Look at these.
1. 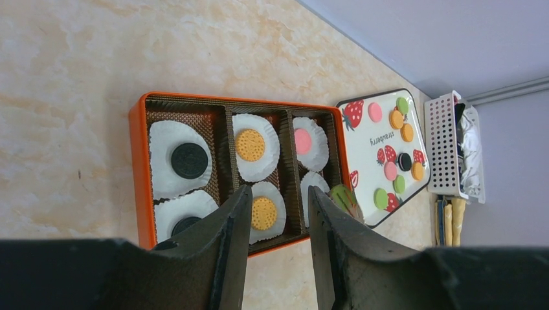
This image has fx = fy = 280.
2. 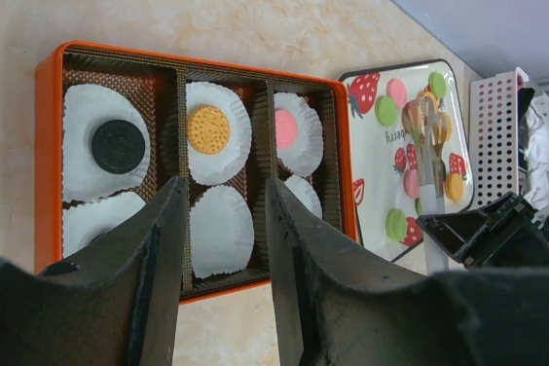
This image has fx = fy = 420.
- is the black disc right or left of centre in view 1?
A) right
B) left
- B
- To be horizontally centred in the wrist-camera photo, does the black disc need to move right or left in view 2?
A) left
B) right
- B
